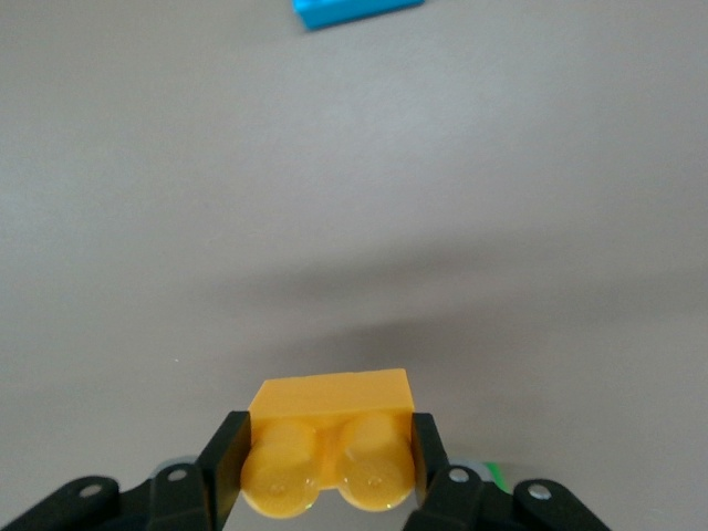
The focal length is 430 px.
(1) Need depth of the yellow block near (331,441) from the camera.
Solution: Around 5.9 inches
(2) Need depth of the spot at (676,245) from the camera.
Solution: Around 13.5 inches
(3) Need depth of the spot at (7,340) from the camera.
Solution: Around 15.4 inches
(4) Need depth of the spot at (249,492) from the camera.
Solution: Around 5.4 inches
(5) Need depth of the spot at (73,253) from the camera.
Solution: Around 14.6 inches
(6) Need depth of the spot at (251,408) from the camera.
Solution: Around 6.3 inches
